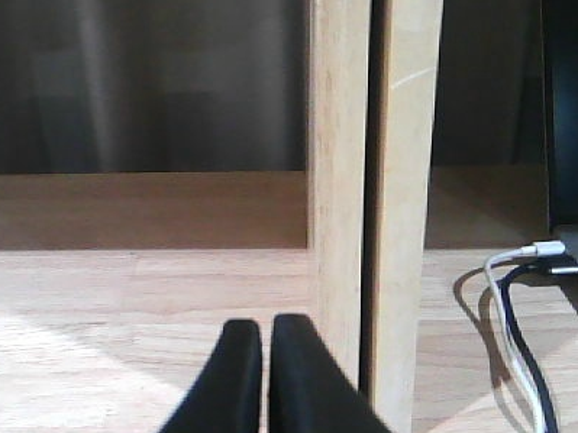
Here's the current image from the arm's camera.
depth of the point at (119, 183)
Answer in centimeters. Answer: The depth is 57.0 centimeters.
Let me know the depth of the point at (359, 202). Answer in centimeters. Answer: The depth is 26.4 centimeters.
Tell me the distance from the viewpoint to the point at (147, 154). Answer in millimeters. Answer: Maybe 663 millimeters.
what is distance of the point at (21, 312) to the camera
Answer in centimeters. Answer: Maybe 41.3 centimeters.
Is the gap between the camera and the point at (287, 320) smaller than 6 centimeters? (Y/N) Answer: N
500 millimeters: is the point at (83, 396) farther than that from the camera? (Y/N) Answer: N
